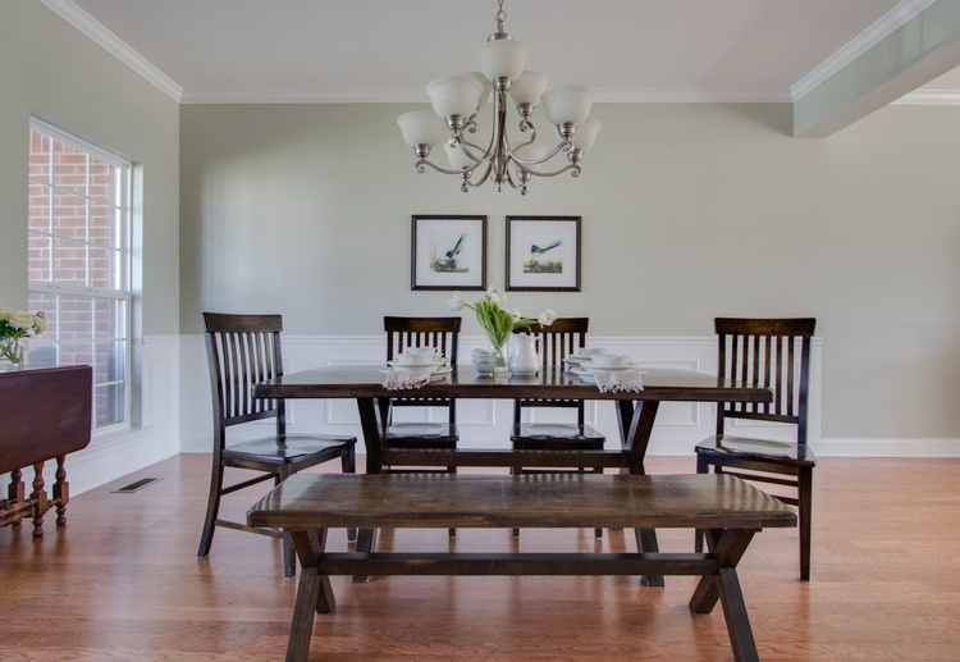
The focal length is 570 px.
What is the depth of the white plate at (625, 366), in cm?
198.6
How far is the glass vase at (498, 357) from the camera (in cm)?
227.7
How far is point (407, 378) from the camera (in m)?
1.85
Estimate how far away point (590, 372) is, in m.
2.01
